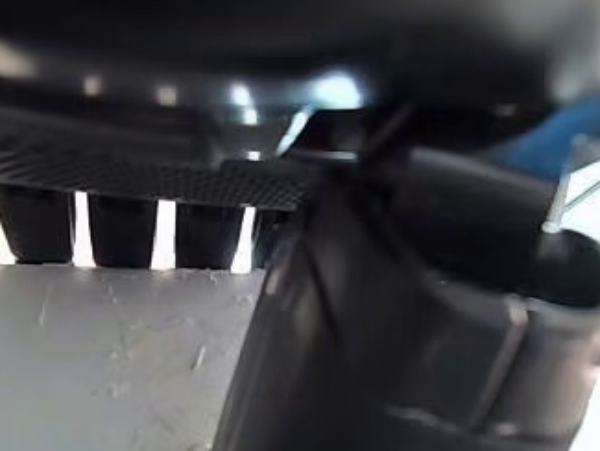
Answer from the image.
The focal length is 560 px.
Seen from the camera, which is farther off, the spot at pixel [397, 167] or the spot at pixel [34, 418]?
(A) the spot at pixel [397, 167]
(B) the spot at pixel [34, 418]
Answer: (B) the spot at pixel [34, 418]
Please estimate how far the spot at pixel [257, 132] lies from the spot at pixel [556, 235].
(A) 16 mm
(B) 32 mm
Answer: (B) 32 mm
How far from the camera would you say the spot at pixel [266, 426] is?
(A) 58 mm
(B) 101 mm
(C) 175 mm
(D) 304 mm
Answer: (A) 58 mm
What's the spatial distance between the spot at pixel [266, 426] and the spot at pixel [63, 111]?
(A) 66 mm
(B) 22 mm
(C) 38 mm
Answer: (C) 38 mm
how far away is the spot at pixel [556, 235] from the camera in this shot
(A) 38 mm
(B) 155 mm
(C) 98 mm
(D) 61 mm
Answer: (D) 61 mm
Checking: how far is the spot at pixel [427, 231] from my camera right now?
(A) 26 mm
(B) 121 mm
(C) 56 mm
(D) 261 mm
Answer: (C) 56 mm
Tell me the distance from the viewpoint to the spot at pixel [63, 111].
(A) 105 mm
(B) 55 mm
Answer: (B) 55 mm
